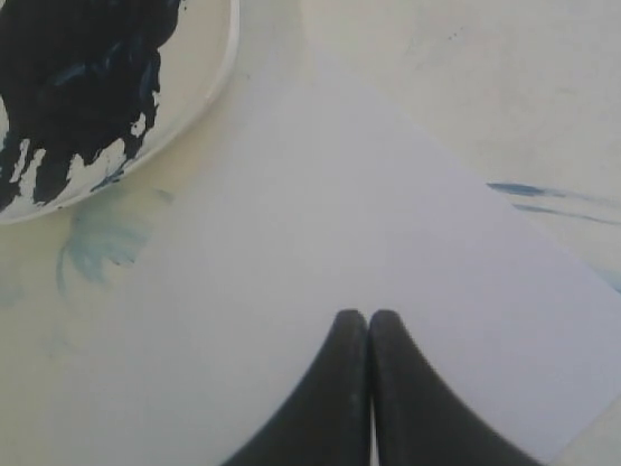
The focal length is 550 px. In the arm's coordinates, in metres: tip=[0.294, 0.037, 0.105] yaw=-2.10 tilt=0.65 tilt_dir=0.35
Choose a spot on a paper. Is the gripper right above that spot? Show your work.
Paper: pixel (327, 208)
Going straight down, the gripper lands at: (484, 309)
Gap right in the picture ≈ -0.069 m
Gap up in the picture ≈ 0.036 m
Picture right, in the arm's axes = (cos(yaw), sin(yaw)) = (cos(-2.10), sin(-2.10)) = (-0.505, -0.863)
Picture up, in the arm's axes = (-sin(yaw), cos(yaw)) = (0.863, -0.505)
Move = gap right × picture right + gap up × picture up = -0.069 × (-0.505, -0.863) + 0.036 × (0.863, -0.505) = (0.066, 0.041) m
New position = tip + move = (0.294, 0.037) + (0.066, 0.041) = (0.360, 0.078) m
Distance to move = √(0.066² + 0.041²) = 0.078 m
Lined up (within 0.02 m)? 0.078 ≥ 0.02, so no
